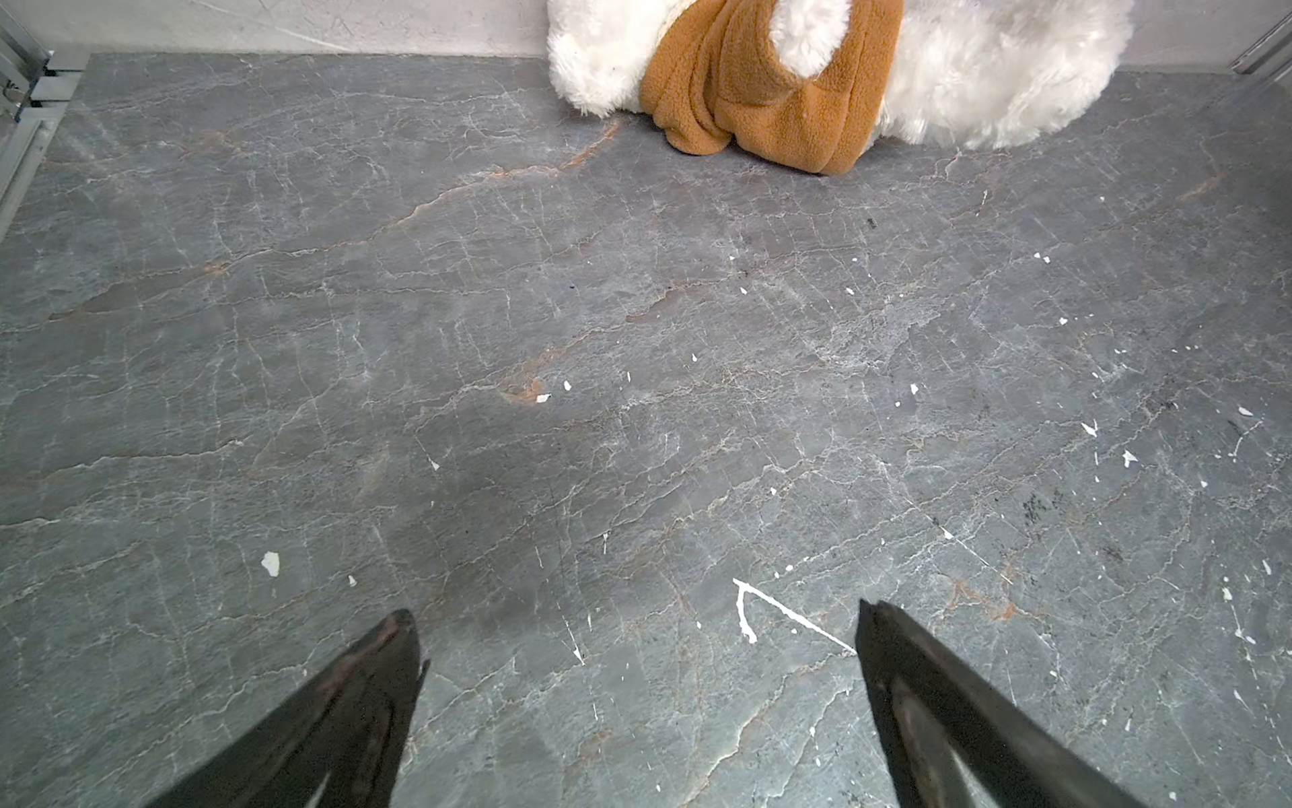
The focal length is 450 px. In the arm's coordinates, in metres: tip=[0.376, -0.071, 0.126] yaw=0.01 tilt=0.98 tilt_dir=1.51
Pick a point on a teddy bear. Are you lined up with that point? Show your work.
Teddy bear: at (993, 71)
Where the gripper would land if lowered straight down: (613, 648)
Error right in the image ≈ 0.182 m
Error up in the image ≈ 0.238 m
Image right, in the arm's axes = (cos(yaw), sin(yaw)) = (cos(0.01), sin(0.01)) = (1.000, 0.010)
Image up, in the arm's axes = (-sin(yaw), cos(yaw)) = (-0.010, 1.000)
Move = error right · image right + error up · image up = 0.182 · (1.000, 0.010) + 0.238 · (-0.010, 1.000) = (0.180, 0.240) m
Goal = tip + move = (0.376, -0.071) + (0.180, 0.240) = (0.556, 0.169) m
Length of the move = √(0.180² + 0.240²) = 0.300 m
Lined up (within 0.02 m)? 0.300 ≥ 0.02, so no
